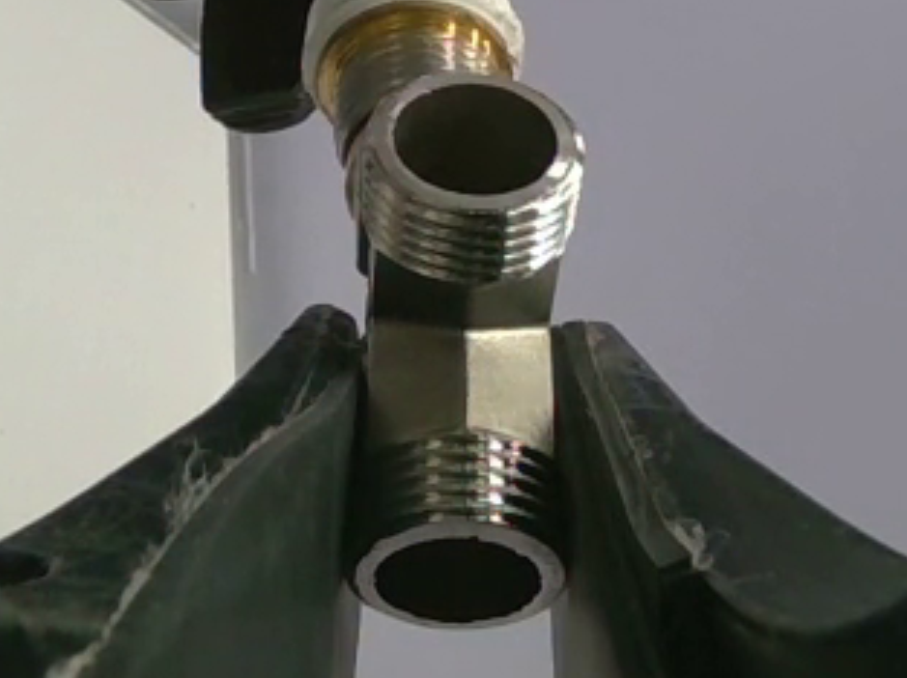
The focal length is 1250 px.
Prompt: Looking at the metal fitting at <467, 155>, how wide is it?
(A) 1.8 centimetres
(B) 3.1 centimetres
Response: (A)

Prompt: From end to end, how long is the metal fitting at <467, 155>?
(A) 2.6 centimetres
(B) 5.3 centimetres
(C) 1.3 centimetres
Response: (B)

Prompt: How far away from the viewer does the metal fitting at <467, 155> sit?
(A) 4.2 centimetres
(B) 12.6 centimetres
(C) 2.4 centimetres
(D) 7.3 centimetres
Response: (B)

